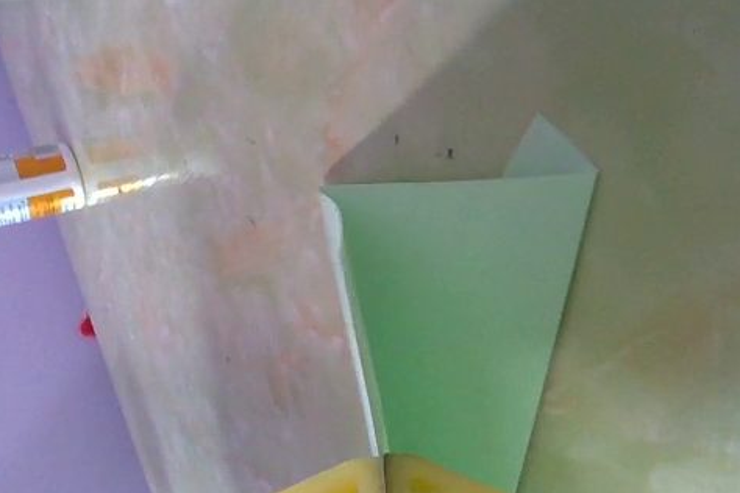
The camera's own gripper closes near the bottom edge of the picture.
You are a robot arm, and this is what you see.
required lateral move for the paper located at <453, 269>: Right
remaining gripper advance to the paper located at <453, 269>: 0.04 meters
